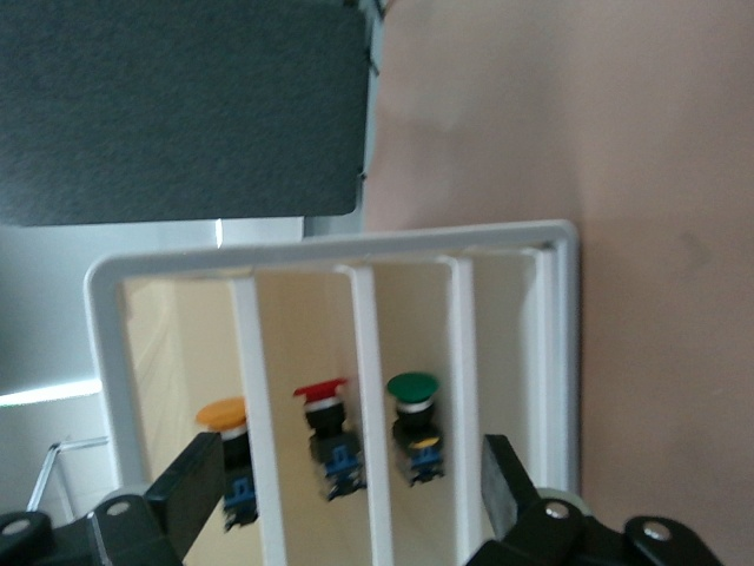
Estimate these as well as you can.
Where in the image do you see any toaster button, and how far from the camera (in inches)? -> I don't see the toaster button anywhere in the frame.
